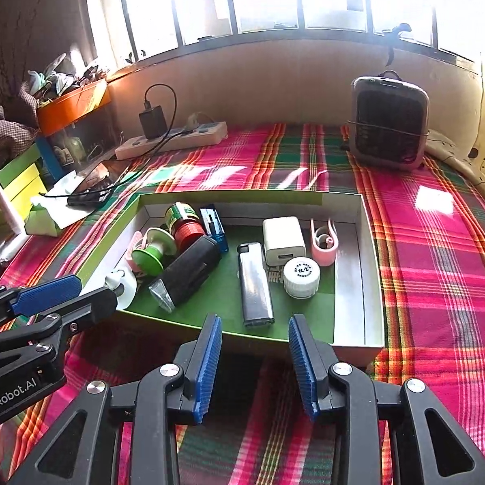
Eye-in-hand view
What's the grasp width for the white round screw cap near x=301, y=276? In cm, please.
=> About 2.7 centimeters.
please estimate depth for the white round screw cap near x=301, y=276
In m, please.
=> About 0.175 meters.
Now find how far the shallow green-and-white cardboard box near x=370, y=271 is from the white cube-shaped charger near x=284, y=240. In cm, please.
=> About 7.3 centimeters.
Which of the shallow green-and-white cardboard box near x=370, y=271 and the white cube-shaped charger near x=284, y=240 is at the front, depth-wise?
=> The shallow green-and-white cardboard box.
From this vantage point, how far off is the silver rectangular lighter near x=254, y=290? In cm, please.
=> About 18.2 centimeters.
